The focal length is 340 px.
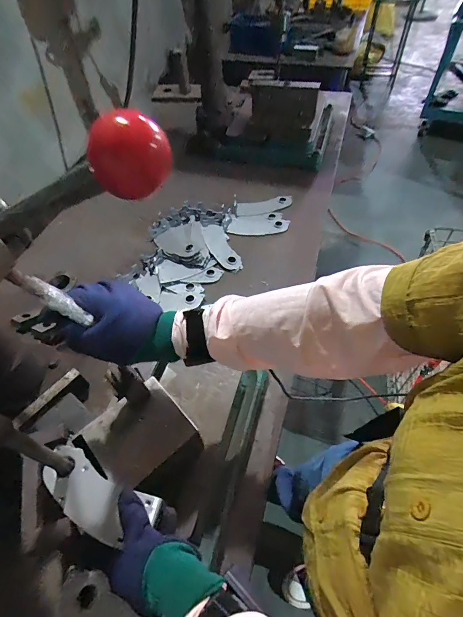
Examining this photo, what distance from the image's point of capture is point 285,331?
0.353 metres

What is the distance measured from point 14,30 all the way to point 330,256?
1613 mm

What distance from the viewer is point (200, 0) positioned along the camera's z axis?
1133mm

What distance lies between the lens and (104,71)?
149.9 centimetres

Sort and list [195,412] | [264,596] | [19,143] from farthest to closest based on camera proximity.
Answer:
1. [19,143]
2. [264,596]
3. [195,412]

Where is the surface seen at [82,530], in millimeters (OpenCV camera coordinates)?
(-182, 270, 413)

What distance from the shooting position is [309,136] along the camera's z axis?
1.057 metres

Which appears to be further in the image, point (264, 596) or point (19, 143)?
point (19, 143)

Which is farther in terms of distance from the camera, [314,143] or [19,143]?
[19,143]

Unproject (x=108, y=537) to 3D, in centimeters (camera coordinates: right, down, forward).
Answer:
(-14.6, 27.2, 40.3)

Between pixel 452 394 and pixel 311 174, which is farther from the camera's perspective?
pixel 311 174

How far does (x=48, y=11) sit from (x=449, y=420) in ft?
5.856

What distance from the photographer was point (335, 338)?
0.341 meters

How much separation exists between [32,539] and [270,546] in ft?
3.139

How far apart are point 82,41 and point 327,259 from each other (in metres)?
1.493

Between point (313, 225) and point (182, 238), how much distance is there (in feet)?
2.436

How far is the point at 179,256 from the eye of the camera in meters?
0.874

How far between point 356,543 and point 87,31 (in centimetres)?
186.3

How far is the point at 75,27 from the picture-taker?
4.442 ft

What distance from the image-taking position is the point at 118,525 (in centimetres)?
41.0

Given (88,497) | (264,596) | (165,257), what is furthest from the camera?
(264,596)

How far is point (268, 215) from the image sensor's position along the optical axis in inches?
39.02

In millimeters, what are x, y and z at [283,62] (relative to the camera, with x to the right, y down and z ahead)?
(263, -1245, 1717)
